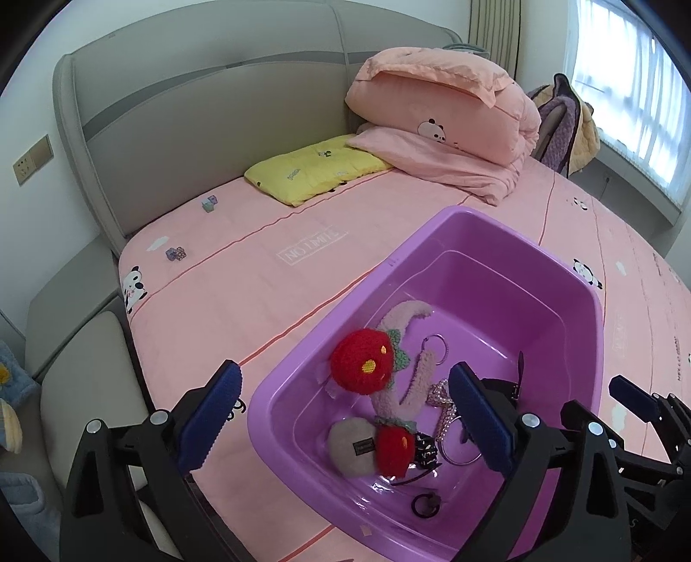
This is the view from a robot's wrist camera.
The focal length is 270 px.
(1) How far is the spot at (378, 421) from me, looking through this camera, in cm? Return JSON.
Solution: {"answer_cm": 27.4}
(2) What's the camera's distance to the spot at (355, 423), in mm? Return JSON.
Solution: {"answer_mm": 282}
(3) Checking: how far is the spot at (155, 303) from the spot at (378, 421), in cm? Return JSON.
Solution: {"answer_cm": 45.6}
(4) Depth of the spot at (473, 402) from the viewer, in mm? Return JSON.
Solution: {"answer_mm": 86}
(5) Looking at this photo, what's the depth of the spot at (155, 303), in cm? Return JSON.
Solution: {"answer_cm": 42.3}
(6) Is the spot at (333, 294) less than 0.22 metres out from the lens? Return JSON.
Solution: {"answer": false}
